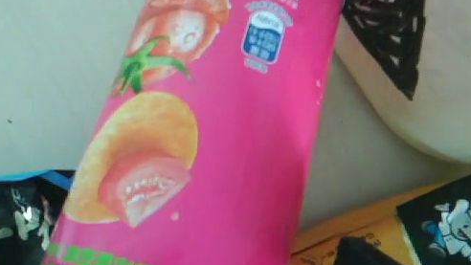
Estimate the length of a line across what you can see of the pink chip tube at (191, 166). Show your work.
Physical span ~ 5.7 cm
Edge pixels: (88, 145), (304, 191)
Span in pixels = sqrt((304 - 88)**2 + (191 - 145)**2) = 221 px
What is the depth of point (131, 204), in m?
0.105
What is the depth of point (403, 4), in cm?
13.0
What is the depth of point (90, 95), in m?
0.193
